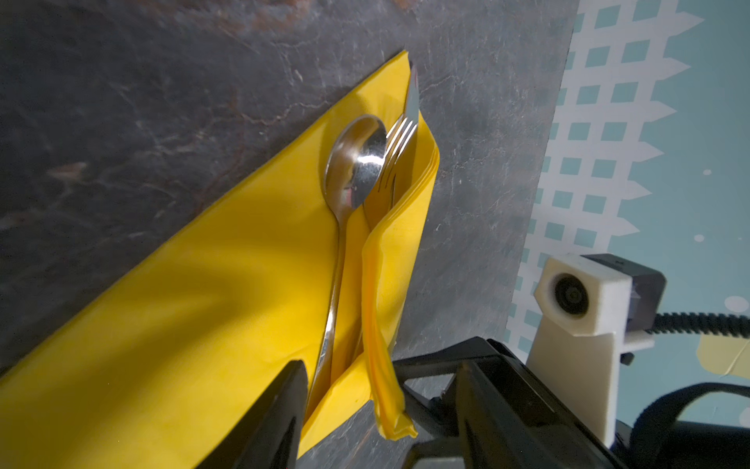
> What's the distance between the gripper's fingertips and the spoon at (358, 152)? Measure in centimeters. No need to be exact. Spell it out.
Eight centimetres.
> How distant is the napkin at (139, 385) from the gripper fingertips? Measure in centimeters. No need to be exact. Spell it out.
Eight centimetres.
